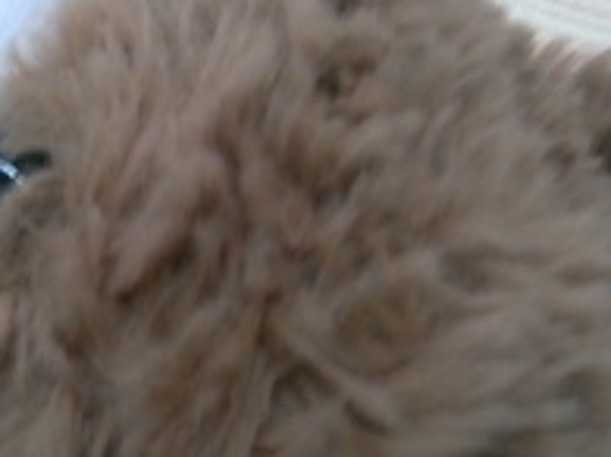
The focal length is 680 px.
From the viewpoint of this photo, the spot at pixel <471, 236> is 0.073 m away.
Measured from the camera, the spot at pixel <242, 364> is 0.065 m away.
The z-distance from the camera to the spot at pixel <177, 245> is 0.066 m.
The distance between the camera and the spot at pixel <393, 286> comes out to 0.069 m.
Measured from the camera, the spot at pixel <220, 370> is 0.064 m away.
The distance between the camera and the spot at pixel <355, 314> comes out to 0.068 m.
